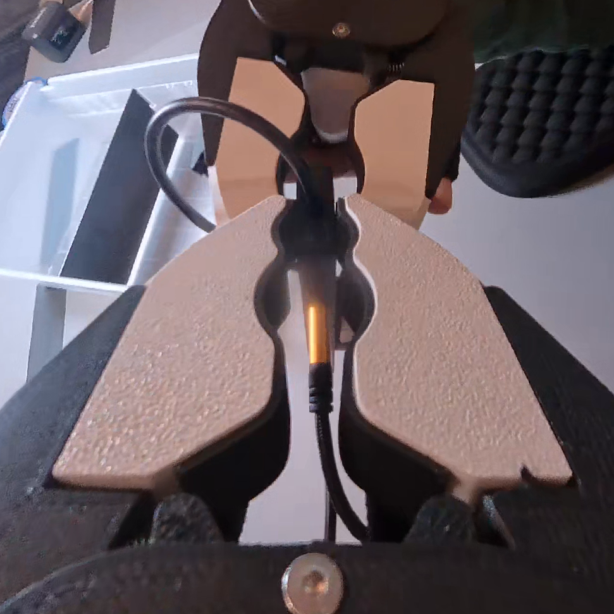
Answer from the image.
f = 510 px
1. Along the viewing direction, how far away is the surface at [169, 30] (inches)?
26.4 in
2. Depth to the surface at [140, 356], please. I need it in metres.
0.082 m
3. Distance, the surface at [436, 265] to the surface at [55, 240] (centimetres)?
59.1 cm
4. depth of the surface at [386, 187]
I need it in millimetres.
164 mm
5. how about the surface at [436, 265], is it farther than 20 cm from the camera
no
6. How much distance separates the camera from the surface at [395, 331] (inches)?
3.4 in
